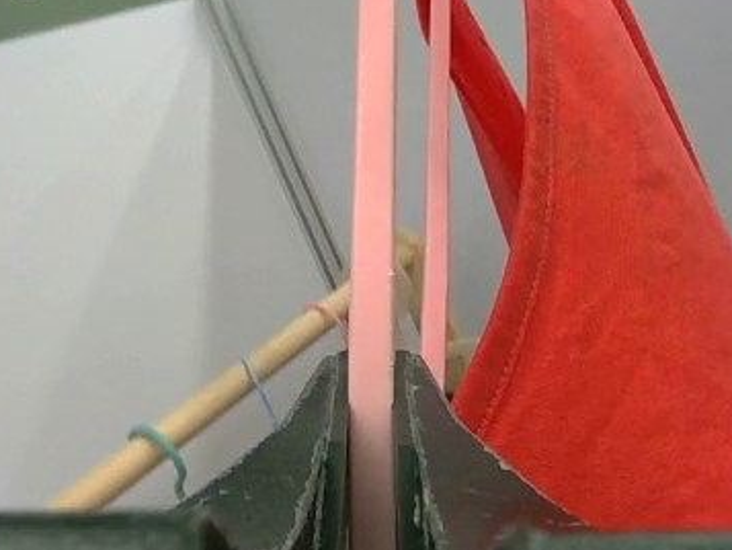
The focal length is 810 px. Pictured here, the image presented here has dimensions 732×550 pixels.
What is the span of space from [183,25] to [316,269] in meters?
0.371

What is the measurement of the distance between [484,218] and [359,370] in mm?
870

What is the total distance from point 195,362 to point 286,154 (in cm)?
31.7

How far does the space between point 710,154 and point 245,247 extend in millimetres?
571

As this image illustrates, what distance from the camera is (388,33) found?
147mm

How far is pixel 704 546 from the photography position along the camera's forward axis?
34mm

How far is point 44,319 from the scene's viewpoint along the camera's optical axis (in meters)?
0.838

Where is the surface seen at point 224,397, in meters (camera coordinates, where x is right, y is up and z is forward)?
(-0.118, -0.102, 0.672)

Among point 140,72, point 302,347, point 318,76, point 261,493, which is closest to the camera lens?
point 261,493

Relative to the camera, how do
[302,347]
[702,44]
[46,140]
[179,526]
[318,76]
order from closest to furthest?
[179,526] < [302,347] < [702,44] < [46,140] < [318,76]

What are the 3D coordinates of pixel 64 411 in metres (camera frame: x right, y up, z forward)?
(-0.313, -0.142, 0.839)

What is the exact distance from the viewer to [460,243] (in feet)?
3.313

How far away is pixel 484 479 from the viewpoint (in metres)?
0.088

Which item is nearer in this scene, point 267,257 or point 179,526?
point 179,526

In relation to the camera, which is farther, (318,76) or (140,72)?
(318,76)

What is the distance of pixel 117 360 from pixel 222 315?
0.156m

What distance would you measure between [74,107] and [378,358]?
86.6cm

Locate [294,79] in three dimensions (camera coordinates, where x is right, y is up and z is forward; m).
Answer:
(-0.095, 0.261, 1.072)

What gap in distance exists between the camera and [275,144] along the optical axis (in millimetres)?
1106

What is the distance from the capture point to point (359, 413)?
12.3 centimetres

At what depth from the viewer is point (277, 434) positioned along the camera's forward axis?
0.345 ft

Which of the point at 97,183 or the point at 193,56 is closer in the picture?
the point at 97,183

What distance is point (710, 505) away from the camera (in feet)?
0.579
